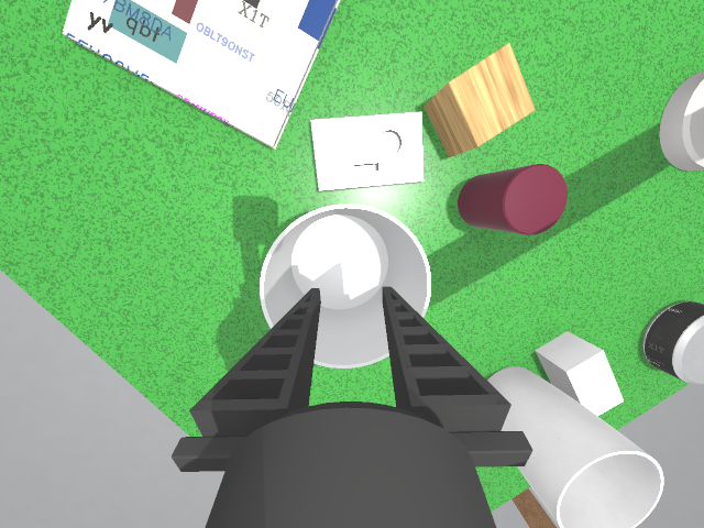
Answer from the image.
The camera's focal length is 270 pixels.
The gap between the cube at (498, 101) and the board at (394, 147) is 7 mm.
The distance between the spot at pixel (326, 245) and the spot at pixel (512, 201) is 149 mm.
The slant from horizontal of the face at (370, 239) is 0°.
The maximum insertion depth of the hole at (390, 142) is 6 mm.
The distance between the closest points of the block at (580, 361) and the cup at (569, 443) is 8 mm.
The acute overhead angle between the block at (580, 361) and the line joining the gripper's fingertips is 60°.
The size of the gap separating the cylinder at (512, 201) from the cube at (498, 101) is 27 mm.
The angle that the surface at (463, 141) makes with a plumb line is 0°.
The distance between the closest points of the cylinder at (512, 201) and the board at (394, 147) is 39 mm.
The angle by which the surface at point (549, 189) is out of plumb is 90°.
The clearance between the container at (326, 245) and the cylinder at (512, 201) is 68 mm.
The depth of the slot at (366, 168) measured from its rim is 9 mm.
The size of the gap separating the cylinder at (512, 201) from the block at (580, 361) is 154 mm.
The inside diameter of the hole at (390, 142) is 20 mm.
